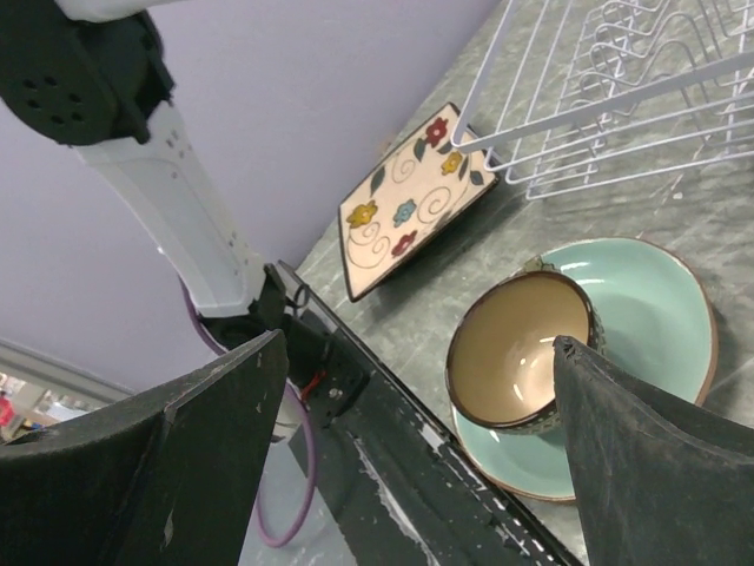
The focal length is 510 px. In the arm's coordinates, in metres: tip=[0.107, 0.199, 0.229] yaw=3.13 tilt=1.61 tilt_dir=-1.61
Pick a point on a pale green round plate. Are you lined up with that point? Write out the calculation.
Pale green round plate: pixel (643, 288)
Spot straight below the gripper: (692, 531)
Gap right in the image ≈ 0.021 m (measured parallel to the ground, though from here the point appears left of the landing spot)
Gap up in the image ≈ 0.154 m
Image right, in the arm's axes = (cos(yaw), sin(yaw)) = (cos(3.13), sin(3.13)) = (-1.000, 0.012)
Image up, in the arm's axes = (-sin(yaw), cos(yaw)) = (-0.012, -1.000)
Move = gap right × image right + gap up × image up = 0.021 × (-1.000, 0.012) + 0.154 × (-0.012, -1.000) = (-0.023, -0.154) m
Goal = tip + move = (0.107, 0.199) + (-0.023, -0.154) = (0.084, 0.045) m
Length of the move = √((-0.023)² + (-0.154)²) = 0.156 m
Lined up (within 0.02 m)? 0.156 ≥ 0.02, so no
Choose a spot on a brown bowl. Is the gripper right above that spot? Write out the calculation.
Brown bowl: pixel (535, 307)
Spot straight below the gripper: (692, 531)
Gap right in the image ≈ -0.045 m
Gap up in the image ≈ 0.148 m
Image right, in the arm's axes = (cos(yaw), sin(yaw)) = (cos(3.13), sin(3.13)) = (-1.000, 0.012)
Image up, in the arm's axes = (-sin(yaw), cos(yaw)) = (-0.012, -1.000)
Move = gap right × image right + gap up × image up = -0.045 × (-1.000, 0.012) + 0.148 × (-0.012, -1.000) = (0.043, -0.149) m
Goal = tip + move = (0.107, 0.199) + (0.043, -0.149) = (0.150, 0.050) m
Length of the move = √(0.043² + (-0.149)²) = 0.155 m
Lined up (within 0.02 m)? 0.155 ≥ 0.02, so no
